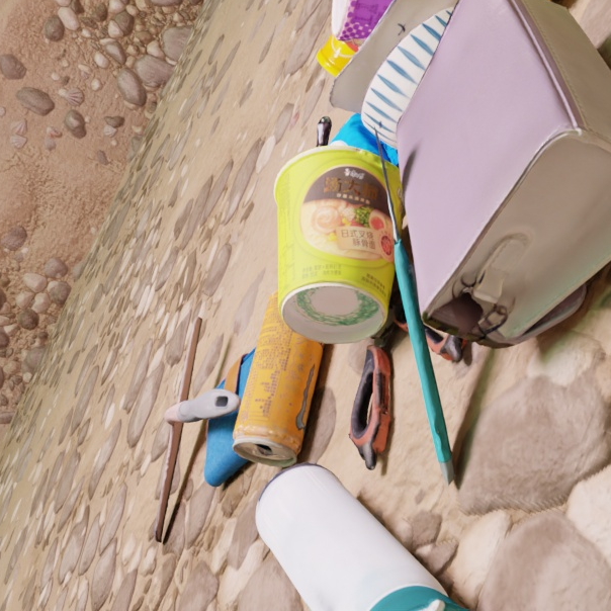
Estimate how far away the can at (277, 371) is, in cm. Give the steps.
Opposite edges: (276, 296), (238, 455)
Actual size across the view ≈ 13.9 cm
Size in the image = sqrt((276 - 238)^2 + (455 - 296)^2) = 163 px
Focal length ≈ 930 px
Depth = focal length * actual size / size in the image = 930 * 13.9 / 163 = 79.3 cm
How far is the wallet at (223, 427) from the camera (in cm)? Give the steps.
Opposite edges: (240, 357), (229, 480)
Actual size across the view ≈ 11.7 cm
Size in the image = sqrt((240 - 229)^2 + (480 - 357)^2) = 123 px
Depth = focal length * actual size / size in the image = 930 * 11.7 / 123 = 88.5 cm
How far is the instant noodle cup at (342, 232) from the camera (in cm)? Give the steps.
Opposite edges: (332, 144), (337, 343)
Actual size across the view ≈ 15.3 cm
Size in the image = sqrt((337 - 332)^2 + (343 - 144)^2) = 199 px
Depth = focal length * actual size / size in the image = 930 * 15.3 / 199 = 71.5 cm
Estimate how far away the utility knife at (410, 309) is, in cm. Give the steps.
Opposite edges: (376, 141), (448, 482)
Actual size across the view ≈ 21.3 cm
Size in the image = sqrt((448 - 376)^2 + (482 - 141)^2) = 349 px
Depth = focal length * actual size / size in the image = 930 * 21.3 / 349 = 56.8 cm
